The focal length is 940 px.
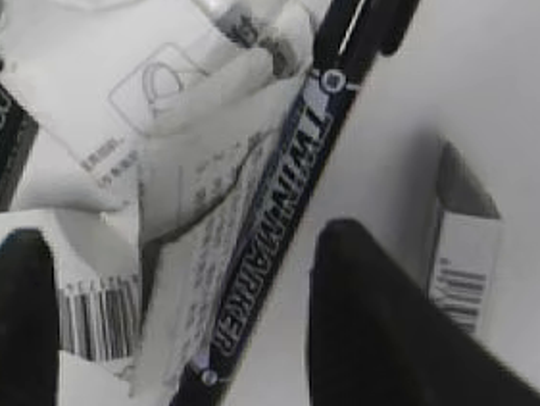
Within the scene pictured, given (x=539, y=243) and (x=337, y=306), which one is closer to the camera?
(x=337, y=306)

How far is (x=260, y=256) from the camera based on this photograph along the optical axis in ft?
0.572

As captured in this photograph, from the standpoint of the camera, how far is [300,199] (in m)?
0.170

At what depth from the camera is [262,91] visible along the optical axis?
14.9 cm

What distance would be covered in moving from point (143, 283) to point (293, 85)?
40 millimetres

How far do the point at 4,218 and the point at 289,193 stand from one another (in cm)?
5.1

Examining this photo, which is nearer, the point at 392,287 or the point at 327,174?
the point at 392,287

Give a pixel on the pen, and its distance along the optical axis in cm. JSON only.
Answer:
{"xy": [337, 95], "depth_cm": 16.2}

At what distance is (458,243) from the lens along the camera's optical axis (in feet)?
0.535

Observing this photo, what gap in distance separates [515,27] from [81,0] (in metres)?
0.075

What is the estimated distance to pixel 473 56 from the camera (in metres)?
0.168

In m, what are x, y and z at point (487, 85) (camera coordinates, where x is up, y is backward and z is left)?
(0.021, -0.170, -0.038)

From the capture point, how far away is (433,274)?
0.166 meters

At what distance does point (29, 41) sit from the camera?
0.155 meters

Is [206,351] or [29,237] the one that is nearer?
[29,237]

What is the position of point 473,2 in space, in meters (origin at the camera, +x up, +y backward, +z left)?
(0.035, -0.165, -0.035)

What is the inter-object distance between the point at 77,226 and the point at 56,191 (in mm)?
11

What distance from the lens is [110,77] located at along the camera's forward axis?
6.43 inches
